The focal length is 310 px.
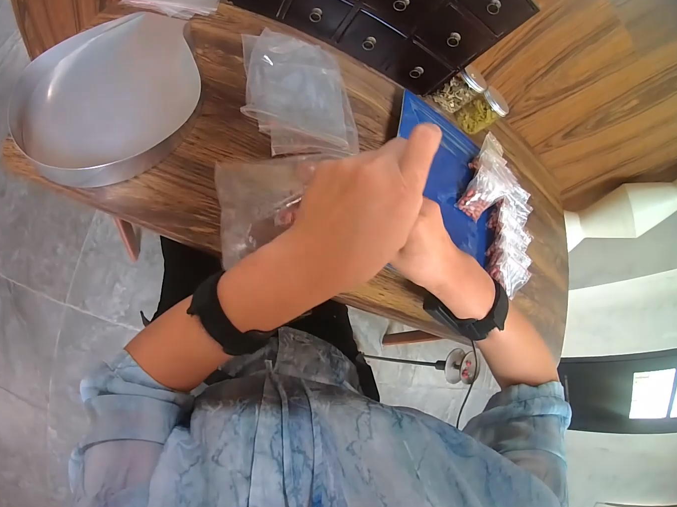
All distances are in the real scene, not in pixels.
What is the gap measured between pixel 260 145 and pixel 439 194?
323 mm

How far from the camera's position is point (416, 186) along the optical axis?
0.18 metres

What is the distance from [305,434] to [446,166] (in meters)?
0.46

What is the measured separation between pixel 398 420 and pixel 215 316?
0.20 m

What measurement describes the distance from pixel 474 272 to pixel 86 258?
108.4cm

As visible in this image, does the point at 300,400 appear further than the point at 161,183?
No

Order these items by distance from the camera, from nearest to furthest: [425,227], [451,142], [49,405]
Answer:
1. [425,227]
2. [451,142]
3. [49,405]

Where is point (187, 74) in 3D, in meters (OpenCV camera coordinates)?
(-0.157, -0.201, 0.265)

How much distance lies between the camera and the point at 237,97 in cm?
33.4

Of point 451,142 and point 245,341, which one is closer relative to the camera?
point 245,341

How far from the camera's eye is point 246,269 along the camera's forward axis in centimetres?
19.8

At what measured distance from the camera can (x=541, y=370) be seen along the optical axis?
283mm

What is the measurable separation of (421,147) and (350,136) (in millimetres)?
235

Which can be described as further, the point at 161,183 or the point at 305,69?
the point at 305,69

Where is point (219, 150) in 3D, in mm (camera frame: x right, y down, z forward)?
(-132, -118, 313)

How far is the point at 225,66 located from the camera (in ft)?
1.10

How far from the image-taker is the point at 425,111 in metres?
0.47

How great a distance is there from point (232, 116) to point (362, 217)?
247 millimetres

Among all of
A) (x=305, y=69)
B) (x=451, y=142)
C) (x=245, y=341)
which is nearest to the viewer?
(x=245, y=341)

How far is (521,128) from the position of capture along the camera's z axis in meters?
0.77

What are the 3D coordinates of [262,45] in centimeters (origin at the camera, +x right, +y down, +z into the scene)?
(-9.5, -29.4, 34.9)

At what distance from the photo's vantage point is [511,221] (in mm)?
466

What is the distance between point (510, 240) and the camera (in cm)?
45.8
